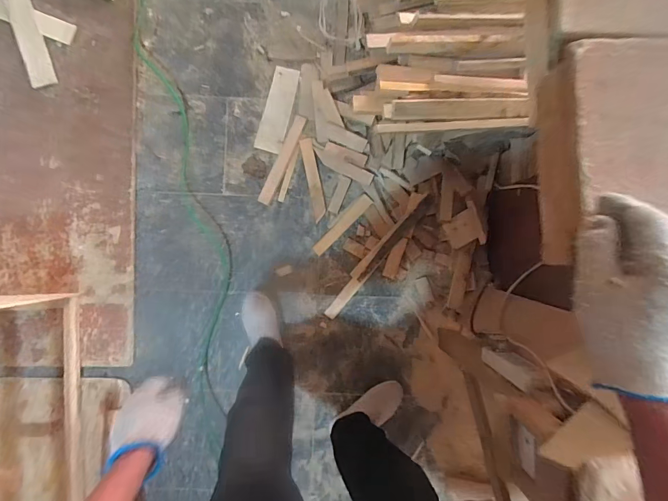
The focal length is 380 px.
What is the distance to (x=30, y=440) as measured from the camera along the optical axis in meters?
1.114

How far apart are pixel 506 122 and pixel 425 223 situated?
0.355 meters

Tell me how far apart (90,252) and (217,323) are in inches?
16.84

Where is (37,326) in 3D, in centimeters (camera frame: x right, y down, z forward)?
(-88.4, 22.6, 113.1)

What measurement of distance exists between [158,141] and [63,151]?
28.0 centimetres

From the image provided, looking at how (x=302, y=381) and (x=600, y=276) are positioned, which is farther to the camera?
(x=302, y=381)

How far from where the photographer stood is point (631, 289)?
27.9 centimetres

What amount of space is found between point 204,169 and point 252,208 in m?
0.185

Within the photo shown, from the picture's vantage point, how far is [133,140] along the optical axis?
1.137m

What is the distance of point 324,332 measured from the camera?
1.138 metres

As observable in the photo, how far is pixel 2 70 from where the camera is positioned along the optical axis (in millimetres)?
1111

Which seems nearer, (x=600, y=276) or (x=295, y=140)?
(x=600, y=276)

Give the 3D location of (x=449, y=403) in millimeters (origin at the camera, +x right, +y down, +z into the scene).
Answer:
(338, 450, 1112)

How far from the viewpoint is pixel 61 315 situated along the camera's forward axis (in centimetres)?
111.7

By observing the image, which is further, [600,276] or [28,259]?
[28,259]

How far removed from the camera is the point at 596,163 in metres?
0.363

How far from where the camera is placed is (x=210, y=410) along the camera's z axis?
113.2cm

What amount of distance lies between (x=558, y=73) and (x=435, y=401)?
0.984 metres

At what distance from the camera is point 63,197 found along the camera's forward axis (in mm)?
1129

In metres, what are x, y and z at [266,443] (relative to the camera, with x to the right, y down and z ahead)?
(-0.117, 0.337, 0.661)

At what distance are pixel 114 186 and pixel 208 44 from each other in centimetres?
51.3
